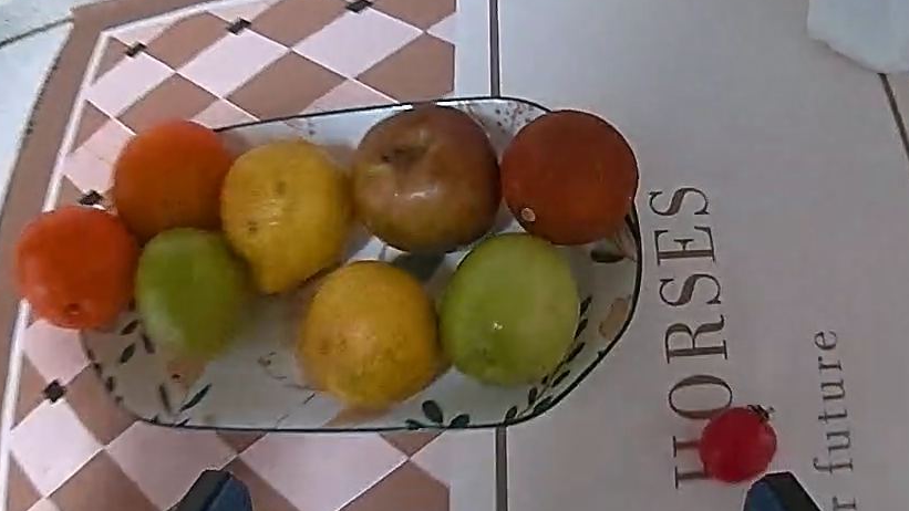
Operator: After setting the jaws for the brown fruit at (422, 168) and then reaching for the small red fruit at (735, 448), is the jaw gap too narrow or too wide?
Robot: Too wide
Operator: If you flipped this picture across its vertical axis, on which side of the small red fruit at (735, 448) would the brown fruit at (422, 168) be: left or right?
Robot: Right
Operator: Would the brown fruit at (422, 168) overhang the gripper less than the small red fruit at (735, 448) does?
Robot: No
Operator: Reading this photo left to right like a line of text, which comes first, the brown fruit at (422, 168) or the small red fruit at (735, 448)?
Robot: The brown fruit
